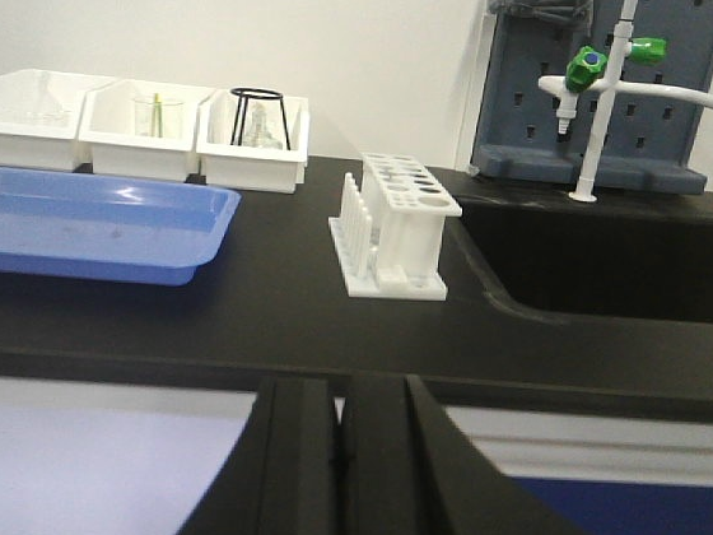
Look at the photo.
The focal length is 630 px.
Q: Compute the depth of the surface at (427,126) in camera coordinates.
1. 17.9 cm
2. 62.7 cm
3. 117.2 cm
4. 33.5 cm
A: 3.
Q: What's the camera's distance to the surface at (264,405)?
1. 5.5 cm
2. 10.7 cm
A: 2.
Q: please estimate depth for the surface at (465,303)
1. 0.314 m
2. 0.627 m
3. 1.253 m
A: 2.
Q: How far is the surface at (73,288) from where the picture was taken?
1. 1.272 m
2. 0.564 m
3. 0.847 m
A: 2.
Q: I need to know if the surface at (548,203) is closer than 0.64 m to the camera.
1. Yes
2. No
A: 2.
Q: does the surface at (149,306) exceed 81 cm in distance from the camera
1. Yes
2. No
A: 2.
